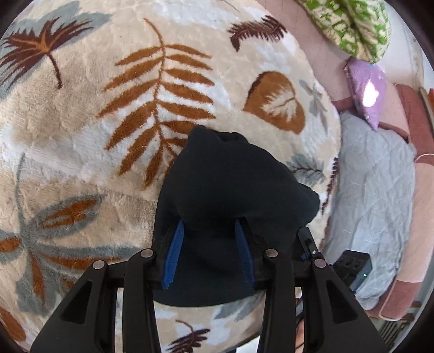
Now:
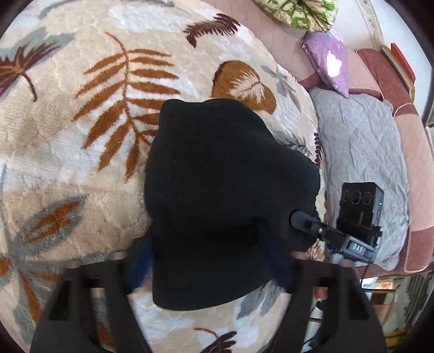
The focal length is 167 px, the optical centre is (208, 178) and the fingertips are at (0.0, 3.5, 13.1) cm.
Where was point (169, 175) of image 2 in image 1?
[187, 192]
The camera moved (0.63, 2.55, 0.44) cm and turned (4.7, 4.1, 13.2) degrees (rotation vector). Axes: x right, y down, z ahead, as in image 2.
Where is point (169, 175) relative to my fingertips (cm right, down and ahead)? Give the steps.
Same point in image 1: (187, 192)
Lens distortion: small
With the camera's turn undone = (187, 192) rotated by (-4.7, -4.1, -13.2) degrees = (180, 212)
Parallax in y = 212 - 175 = 37 px
Pixels from centre = 212 - 178 = 34 px
Depth = (focal length * move down - pixels from centre * move ahead) / parallax = (167 * 2.55 - 34 * 0.44) / 37 = (425.85 - 14.96) / 37 = 410.89 / 37 = 11.1 cm
Right of the camera = (x - centre x) * depth / focal length = (169 - 208) * 11.1 / 167 = -2.6 cm
Down from the camera = (y - centre y) * depth / focal length = (175 - 178) * 11.1 / 167 = -0.2 cm
From the fingertips = (right, down, depth) - fingertips = (-2.6, -0.2, 11.1) - (0.0, 3.5, 13.1) = (-2.6, -3.7, -2.0) cm
Would closing now pinch that exact spot? no
